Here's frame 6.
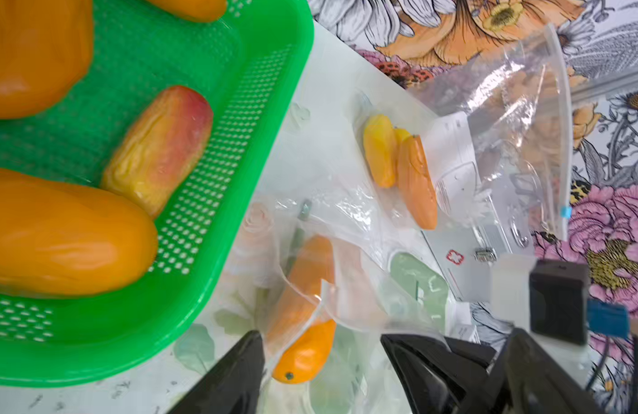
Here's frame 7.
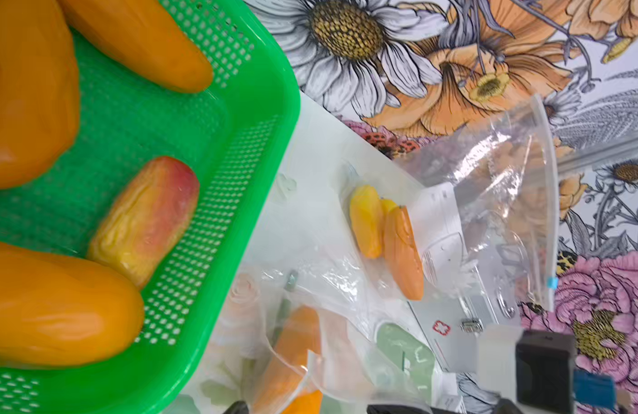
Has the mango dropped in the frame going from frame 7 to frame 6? No.
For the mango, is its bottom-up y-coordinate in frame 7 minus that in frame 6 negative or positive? Negative.
